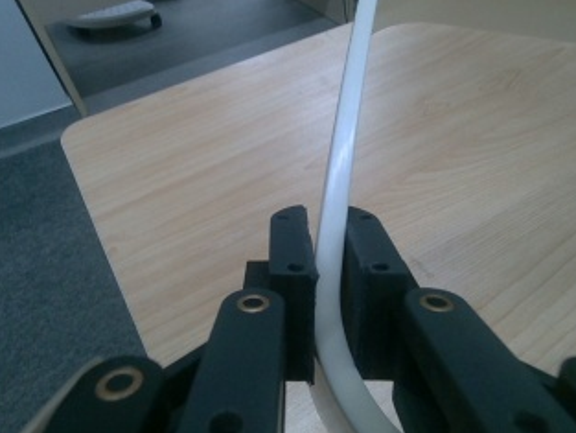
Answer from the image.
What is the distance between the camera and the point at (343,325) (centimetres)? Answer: Maybe 8.7 cm.
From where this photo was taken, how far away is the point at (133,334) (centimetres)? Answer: Somewhere near 86.7 cm.
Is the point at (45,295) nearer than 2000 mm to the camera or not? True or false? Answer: True.
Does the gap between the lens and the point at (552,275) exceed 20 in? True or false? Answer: False.
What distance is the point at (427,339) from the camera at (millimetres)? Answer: Somewhere near 62 mm.
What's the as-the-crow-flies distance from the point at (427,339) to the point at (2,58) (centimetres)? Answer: It's about 146.4 cm.
